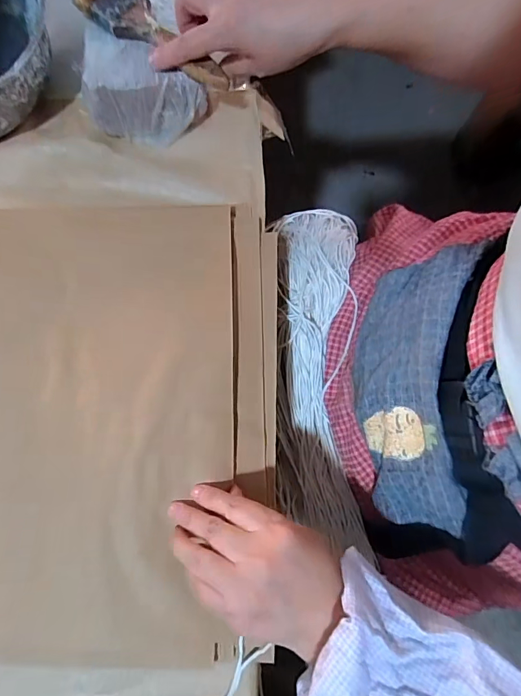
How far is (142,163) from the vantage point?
390 millimetres

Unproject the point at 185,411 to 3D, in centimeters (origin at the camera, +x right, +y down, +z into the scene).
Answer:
(-6.4, 5.1, 31.6)

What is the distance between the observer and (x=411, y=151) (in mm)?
1170

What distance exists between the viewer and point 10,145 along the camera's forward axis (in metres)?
0.381

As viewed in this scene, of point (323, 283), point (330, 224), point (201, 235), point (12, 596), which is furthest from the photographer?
point (330, 224)

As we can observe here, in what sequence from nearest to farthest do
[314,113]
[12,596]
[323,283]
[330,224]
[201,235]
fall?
[12,596], [201,235], [323,283], [330,224], [314,113]

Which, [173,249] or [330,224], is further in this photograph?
[330,224]

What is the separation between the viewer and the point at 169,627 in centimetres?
28.3

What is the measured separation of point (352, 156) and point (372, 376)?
995mm

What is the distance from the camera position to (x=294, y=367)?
0.452 m

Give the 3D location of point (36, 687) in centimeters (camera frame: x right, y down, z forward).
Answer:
(-17.6, 26.3, 28.9)

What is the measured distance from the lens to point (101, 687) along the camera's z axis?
0.955ft

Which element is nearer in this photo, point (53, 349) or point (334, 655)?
point (334, 655)

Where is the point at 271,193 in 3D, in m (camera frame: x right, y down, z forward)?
(0.023, -0.465, 1.189)

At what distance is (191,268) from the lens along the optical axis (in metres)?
0.349

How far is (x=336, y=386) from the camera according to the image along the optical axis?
0.424m

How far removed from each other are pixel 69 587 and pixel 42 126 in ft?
1.460

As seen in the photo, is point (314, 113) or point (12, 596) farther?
point (314, 113)

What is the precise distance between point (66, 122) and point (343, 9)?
0.938 ft

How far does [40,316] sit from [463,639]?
0.374 meters

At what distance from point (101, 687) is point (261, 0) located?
54.2cm

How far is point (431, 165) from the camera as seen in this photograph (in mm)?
1198

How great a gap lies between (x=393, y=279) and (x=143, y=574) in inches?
13.03
